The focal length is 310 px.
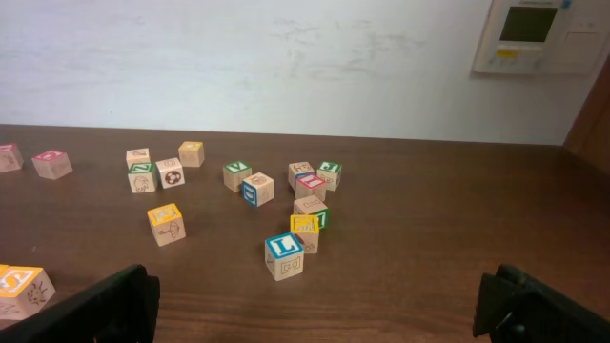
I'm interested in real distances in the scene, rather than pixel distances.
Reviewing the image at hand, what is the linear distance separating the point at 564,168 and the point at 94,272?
0.73m

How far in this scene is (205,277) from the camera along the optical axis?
0.998 feet

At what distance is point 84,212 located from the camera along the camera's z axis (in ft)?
1.25

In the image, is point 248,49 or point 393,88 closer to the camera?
point 248,49

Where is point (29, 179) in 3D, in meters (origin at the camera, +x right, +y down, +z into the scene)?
(-0.393, 0.013, 0.440)

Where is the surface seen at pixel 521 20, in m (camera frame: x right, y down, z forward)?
(0.369, -0.252, 0.514)

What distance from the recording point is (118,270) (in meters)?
0.31

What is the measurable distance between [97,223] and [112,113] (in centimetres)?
31.8

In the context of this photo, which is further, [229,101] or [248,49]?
[229,101]

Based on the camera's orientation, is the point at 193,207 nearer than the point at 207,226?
No

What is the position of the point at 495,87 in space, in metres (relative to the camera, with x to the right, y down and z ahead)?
(0.365, -0.158, 0.581)

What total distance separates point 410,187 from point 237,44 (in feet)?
1.24

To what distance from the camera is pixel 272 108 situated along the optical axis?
598 millimetres

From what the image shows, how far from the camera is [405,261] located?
33.7 centimetres

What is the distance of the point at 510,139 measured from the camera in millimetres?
635

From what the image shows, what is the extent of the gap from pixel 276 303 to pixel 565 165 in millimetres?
595

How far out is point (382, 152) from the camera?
1.873 feet

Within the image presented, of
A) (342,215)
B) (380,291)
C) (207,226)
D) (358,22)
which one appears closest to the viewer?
(380,291)

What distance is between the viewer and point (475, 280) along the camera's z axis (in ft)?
1.04

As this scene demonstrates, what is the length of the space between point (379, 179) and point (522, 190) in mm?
225

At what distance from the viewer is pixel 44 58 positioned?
54.7cm

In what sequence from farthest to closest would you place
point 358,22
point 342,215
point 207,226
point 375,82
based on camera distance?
point 375,82 > point 358,22 > point 342,215 > point 207,226

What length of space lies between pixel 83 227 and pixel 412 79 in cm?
56.1
